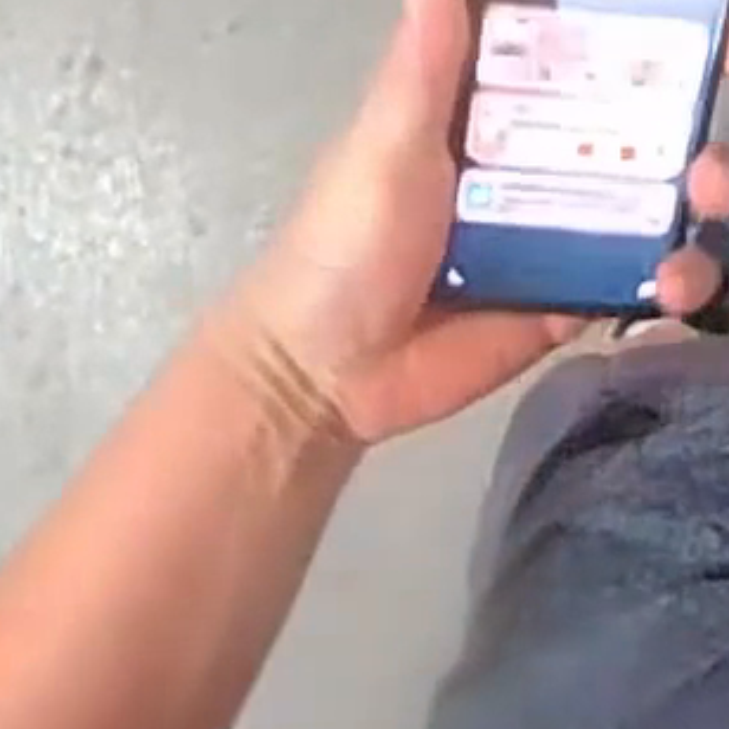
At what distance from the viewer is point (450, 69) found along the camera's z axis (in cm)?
40.5

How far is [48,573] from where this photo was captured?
0.428 m

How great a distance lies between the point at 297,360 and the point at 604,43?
12.4cm

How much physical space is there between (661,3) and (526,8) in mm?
38

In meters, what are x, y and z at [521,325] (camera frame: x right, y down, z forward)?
(0.047, -0.012, 0.459)

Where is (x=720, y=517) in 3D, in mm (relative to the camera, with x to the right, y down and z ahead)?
(110, 47, 471)

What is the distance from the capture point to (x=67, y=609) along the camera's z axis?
0.425 metres

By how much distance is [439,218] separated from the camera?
426mm

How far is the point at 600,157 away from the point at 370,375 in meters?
0.091

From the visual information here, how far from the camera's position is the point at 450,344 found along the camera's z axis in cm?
45.5

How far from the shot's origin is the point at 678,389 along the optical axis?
1.831 ft

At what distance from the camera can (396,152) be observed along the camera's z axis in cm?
41.2

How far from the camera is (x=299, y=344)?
442 mm

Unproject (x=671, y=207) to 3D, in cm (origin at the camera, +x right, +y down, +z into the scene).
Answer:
(8.9, -4.6, 44.1)

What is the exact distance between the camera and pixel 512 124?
425 mm
